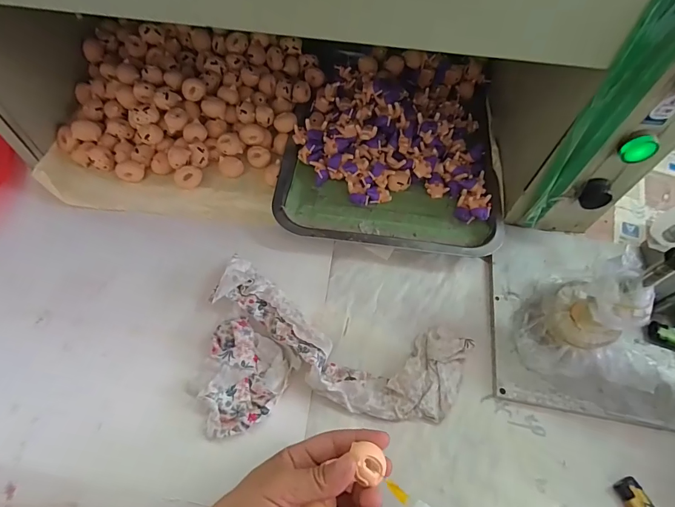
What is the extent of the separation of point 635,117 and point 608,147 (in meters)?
0.033

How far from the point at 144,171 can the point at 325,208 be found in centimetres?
22.1

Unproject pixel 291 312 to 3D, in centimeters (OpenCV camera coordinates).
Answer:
(-4.6, 5.9, 38.1)

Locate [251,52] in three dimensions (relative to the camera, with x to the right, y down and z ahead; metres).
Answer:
(-0.114, -0.266, 0.507)

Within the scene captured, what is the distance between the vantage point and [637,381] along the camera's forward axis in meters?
0.352

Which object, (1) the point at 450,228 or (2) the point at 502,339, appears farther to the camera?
(1) the point at 450,228

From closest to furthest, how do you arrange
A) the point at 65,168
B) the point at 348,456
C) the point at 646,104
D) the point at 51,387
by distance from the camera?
1. the point at 348,456
2. the point at 646,104
3. the point at 51,387
4. the point at 65,168

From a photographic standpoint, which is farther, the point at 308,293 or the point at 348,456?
the point at 308,293

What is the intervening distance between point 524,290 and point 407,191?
0.174 m

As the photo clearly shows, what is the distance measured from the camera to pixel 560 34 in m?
0.514

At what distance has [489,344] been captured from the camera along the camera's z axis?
39.3 centimetres

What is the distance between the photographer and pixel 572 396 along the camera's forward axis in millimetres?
361

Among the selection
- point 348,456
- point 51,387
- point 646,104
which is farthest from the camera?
point 51,387

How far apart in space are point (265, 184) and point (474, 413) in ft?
1.093

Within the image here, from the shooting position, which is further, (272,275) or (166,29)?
(166,29)

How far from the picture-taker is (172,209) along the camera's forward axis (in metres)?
0.453

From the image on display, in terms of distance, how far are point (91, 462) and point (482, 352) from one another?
37.0 cm

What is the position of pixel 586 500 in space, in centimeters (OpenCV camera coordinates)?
(21.2, 21.0, 32.5)

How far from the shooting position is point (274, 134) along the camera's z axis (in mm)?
495

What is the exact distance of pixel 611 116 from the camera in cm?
32.1

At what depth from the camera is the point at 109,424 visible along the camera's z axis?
335 millimetres

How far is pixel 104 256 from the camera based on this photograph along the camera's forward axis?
1.385 feet

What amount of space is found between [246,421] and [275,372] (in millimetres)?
48
